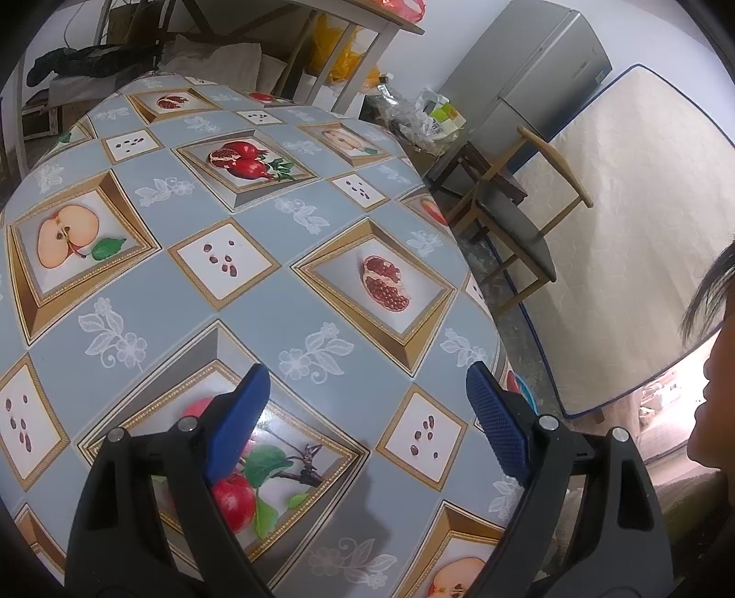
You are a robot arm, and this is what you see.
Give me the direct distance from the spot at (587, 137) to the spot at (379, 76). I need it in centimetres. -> Close to 133.7 centimetres.
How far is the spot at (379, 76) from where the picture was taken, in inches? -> Somewhere near 54.4 inches.
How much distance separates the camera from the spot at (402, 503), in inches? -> Somewhere near 6.0 inches.
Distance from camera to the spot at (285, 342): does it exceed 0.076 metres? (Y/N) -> Y.
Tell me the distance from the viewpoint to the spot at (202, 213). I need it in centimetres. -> Depth: 20.4 centimetres.
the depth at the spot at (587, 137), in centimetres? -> The camera is 110.5 centimetres from the spot at (587, 137).
